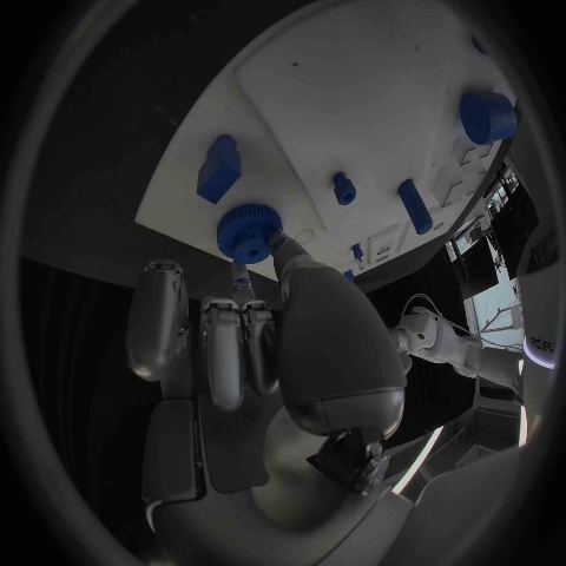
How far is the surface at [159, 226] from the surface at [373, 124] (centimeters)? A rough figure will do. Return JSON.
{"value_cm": 16}
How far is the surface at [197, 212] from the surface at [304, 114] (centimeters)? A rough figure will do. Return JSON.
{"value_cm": 9}
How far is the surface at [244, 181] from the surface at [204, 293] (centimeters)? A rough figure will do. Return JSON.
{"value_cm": 20}
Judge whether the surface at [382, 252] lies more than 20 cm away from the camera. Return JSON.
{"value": true}
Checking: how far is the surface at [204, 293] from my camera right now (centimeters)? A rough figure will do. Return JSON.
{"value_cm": 26}
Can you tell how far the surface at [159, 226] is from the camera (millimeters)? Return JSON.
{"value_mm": 108}
